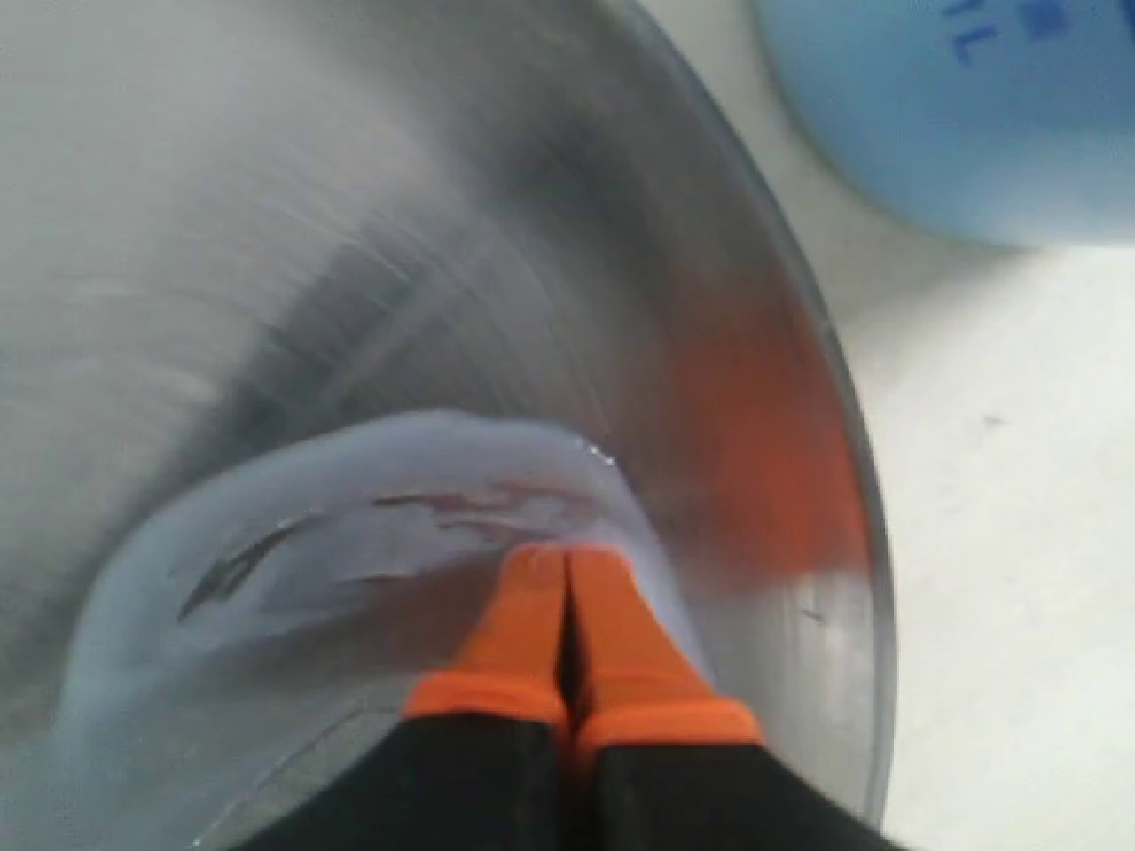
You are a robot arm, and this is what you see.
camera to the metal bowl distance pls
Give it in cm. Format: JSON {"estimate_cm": 10.0}
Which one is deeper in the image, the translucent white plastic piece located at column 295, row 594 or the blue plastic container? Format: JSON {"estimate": "translucent white plastic piece"}
